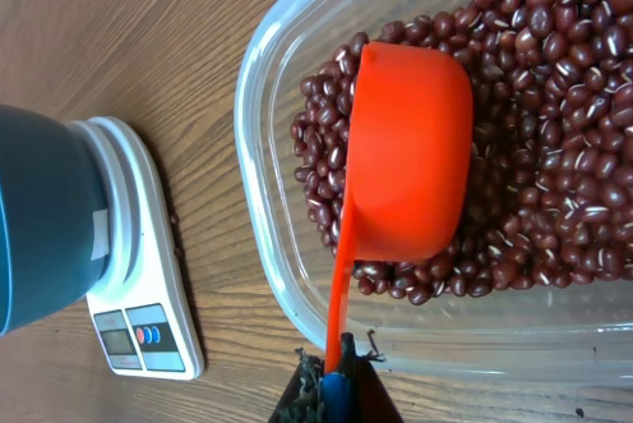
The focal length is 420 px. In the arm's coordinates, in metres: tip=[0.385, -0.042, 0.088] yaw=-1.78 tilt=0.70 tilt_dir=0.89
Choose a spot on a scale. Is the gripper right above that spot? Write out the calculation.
Scale: at (137, 298)
Spot straight below the gripper: (487, 288)
Offset right in the picture ≈ -0.268 m
Offset up in the picture ≈ -0.052 m
Picture right, in the arm's axes = (cos(yaw), sin(yaw)) = (cos(-1.78), sin(-1.78)) = (-0.208, -0.978)
Picture up, in the arm's axes = (-sin(yaw), cos(yaw)) = (0.978, -0.208)
Move = offset right × picture right + offset up × picture up = -0.268 × (-0.208, -0.978) + (-0.052) × (0.978, -0.208) = (0.005, 0.273) m
New position = tip + move = (0.385, -0.042) + (0.005, 0.273) = (0.390, 0.231) m
Distance to move = √(0.005² + 0.273²) = 0.273 m
Lined up (within 0.02 m)? 0.273 ≥ 0.02, so no
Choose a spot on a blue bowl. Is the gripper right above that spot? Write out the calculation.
Blue bowl: at (23, 179)
Spot straight below the gripper: (487, 288)
Offset right in the picture ≈ -0.246 m
Offset up in the picture ≈ 0.043 m
Picture right, in the arm's axes = (cos(yaw), sin(yaw)) = (cos(-1.78), sin(-1.78)) = (-0.208, -0.978)
Picture up, in the arm's axes = (-sin(yaw), cos(yaw)) = (0.978, -0.208)
Move = offset right × picture right + offset up × picture up = -0.246 × (-0.208, -0.978) + 0.043 × (0.978, -0.208) = (0.093, 0.232) m
New position = tip + move = (0.385, -0.042) + (0.093, 0.232) = (0.478, 0.190) m
Distance to move = √(0.093² + 0.232²) = 0.250 m
Lined up (within 0.02 m)? 0.250 ≥ 0.02, so no
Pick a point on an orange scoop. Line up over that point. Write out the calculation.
Orange scoop: at (411, 115)
Spot straight below the gripper: (487, 288)
Offset right in the picture ≈ 0.003 m
Offset up in the picture ≈ 0.061 m
Picture right, in the arm's axes = (cos(yaw), sin(yaw)) = (cos(-1.78), sin(-1.78)) = (-0.208, -0.978)
Picture up, in the arm's axes = (-sin(yaw), cos(yaw)) = (0.978, -0.208)
Move = offset right × picture right + offset up × picture up = 0.003 × (-0.208, -0.978) + 0.061 × (0.978, -0.208) = (0.059, -0.016) m
New position = tip + move = (0.385, -0.042) + (0.059, -0.016) = (0.444, -0.058) m
Distance to move = √(0.059² + (-0.016)²) = 0.061 m
Lined up before the move (within 0.02 m)? 0.061 ≥ 0.02, so no
